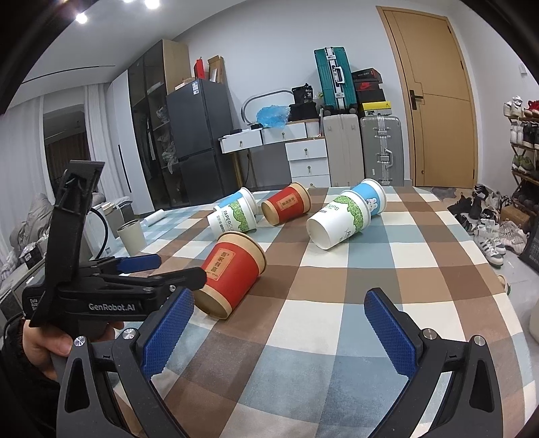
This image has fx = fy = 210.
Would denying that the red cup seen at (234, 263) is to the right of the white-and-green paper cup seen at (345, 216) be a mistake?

no

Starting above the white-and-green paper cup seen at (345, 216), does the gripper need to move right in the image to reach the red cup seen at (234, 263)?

no

